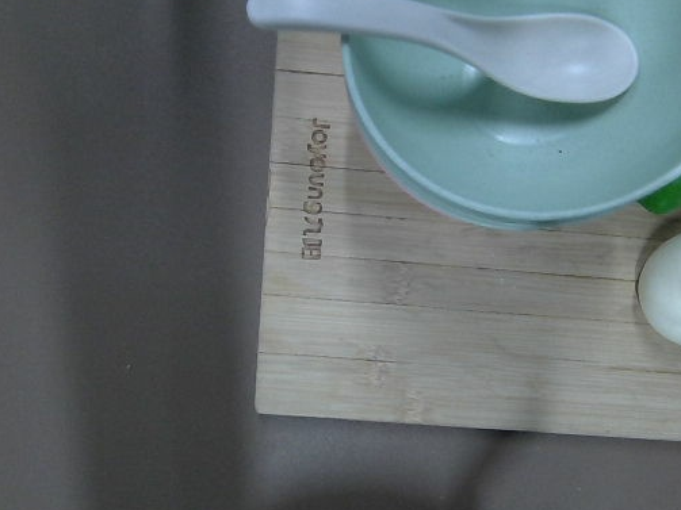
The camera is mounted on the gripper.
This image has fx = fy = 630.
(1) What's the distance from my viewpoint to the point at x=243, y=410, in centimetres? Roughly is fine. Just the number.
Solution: 34
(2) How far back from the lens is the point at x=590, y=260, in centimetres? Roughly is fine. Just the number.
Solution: 32
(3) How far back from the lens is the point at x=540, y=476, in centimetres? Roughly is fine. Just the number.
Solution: 34
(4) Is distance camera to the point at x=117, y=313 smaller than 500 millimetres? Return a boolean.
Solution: True
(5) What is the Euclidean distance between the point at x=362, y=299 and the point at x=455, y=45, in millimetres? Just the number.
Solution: 141
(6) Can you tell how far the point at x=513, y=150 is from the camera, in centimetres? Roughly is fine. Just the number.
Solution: 26
